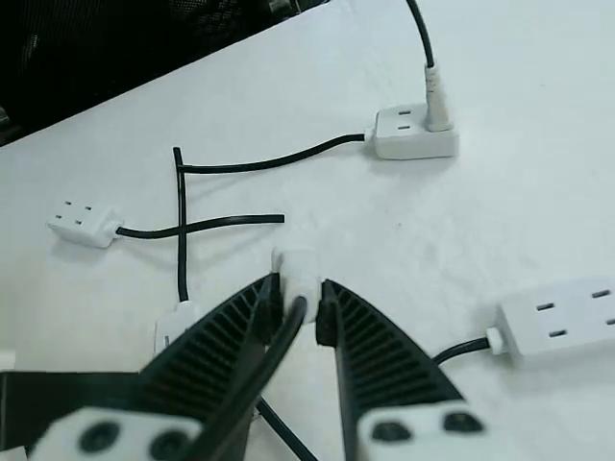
Q: Judge whether the point at <109, 292> lies more than 0.6 m away from the camera. Answer in JSON.
A: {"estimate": false}
Q: what is distance of the point at <595, 297> to the camera
I need it in m. Answer in JSON.
A: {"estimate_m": 0.188}
Q: what depth is the point at <102, 115> at
I need it in m. Answer in JSON.
A: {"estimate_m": 0.383}
Q: Checking: how far is the point at <372, 99> from my camera right now, in m? Answer in JSON.
A: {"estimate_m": 0.304}
Q: Quick one: depth of the point at <584, 321>, in m? Answer in JSON.
A: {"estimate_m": 0.181}
Q: How far does the camera sit from the point at <511, 198>, in m? Answer in JSON.
A: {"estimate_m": 0.237}
